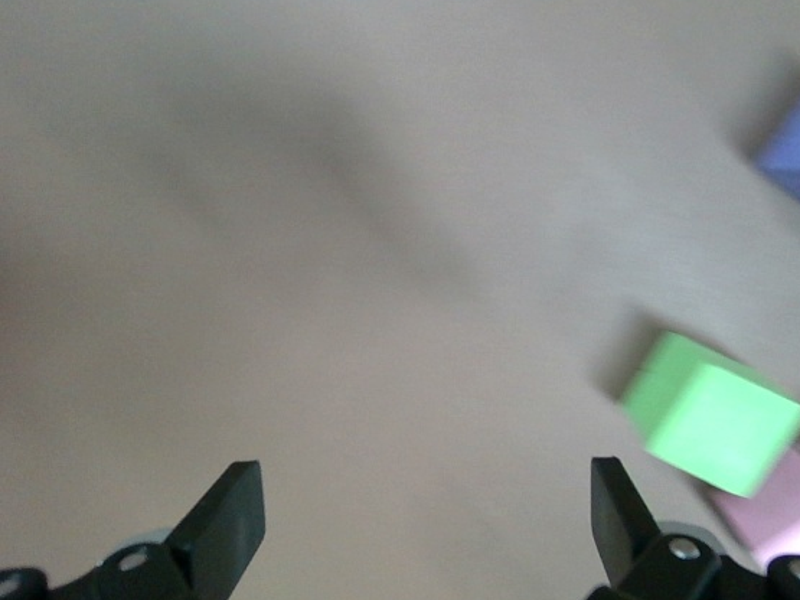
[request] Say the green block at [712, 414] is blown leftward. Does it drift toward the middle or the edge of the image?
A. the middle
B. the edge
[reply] A
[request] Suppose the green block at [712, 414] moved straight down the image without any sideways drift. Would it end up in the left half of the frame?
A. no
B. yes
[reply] A
